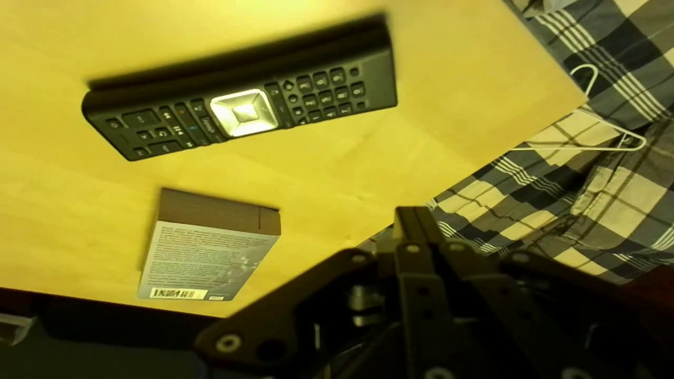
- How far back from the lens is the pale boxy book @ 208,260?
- ~370 mm.
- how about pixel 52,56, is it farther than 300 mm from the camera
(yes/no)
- No.
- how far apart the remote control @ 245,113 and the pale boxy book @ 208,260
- ~192 mm.
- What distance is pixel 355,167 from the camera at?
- ~328 mm.
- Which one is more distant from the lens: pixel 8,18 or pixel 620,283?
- Pixel 620,283.
